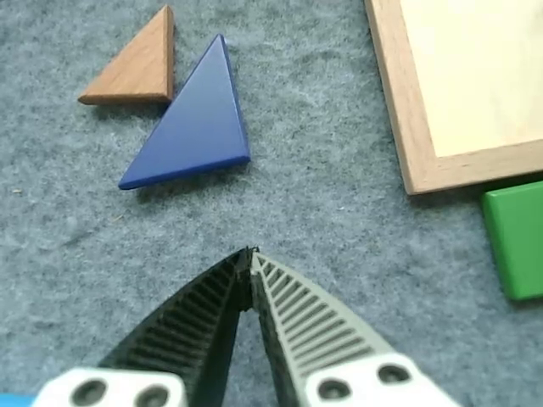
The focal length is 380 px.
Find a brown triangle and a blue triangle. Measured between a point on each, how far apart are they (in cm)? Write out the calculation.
Brown triangle: pixel (138, 75), depth ≈ 13.7 cm
Blue triangle: pixel (198, 137), depth ≈ 13.3 cm
Gap in the image plane ≈ 3.2 cm
Depth gap = 13.7 - 13.3 = 0.4 cm
Distance = √(gap in the image plane² + depth gap²) = √(3.2² + 0.4²) = 3.2 cm
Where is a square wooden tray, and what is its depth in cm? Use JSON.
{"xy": [461, 61], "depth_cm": 13.1}
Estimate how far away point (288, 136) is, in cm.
13.9
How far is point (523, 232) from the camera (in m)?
0.120
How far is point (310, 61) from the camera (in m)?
0.141
